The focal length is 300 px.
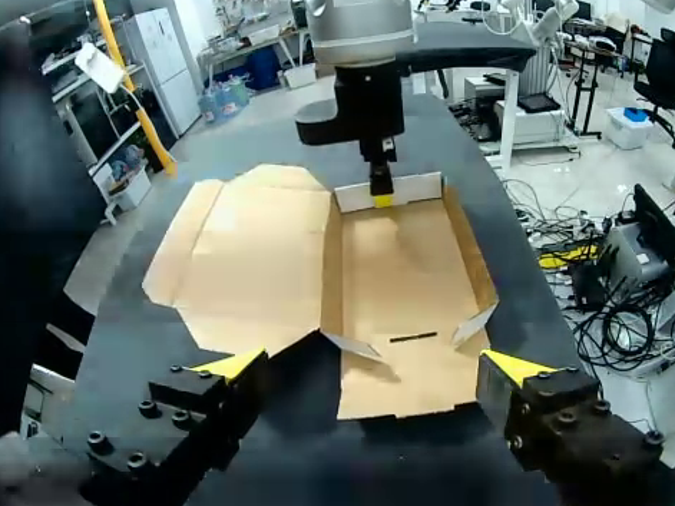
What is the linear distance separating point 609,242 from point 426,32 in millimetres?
1412

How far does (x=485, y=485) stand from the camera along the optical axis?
16.1 cm

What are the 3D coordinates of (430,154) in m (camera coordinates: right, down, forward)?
(0.149, -0.162, 0.459)

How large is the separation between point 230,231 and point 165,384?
0.258 m

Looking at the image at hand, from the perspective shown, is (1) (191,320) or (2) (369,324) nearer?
(1) (191,320)

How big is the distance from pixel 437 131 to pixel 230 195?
38.6cm

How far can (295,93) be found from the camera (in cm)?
331.2

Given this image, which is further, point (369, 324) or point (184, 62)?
point (184, 62)

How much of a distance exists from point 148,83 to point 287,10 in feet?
7.214

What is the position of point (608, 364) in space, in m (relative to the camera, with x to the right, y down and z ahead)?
(0.853, 0.377, 0.630)

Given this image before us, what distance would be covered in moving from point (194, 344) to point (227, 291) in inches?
4.63

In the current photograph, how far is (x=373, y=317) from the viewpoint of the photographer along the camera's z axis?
29.0 cm

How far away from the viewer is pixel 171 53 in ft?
10.015

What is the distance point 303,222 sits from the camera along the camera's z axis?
13.25 inches

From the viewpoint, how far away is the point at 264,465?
216mm

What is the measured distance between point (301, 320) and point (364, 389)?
0.081m

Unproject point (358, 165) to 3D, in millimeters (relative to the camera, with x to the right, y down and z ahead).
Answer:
(33, -142, 478)

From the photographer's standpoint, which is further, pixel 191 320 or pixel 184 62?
pixel 184 62

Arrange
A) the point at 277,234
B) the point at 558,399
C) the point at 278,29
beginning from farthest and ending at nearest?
the point at 278,29 → the point at 277,234 → the point at 558,399

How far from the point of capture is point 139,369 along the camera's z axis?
314 millimetres

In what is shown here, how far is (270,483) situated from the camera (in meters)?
0.203

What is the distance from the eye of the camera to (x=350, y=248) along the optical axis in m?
0.357

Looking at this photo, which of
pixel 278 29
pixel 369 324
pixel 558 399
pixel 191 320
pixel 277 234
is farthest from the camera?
pixel 278 29
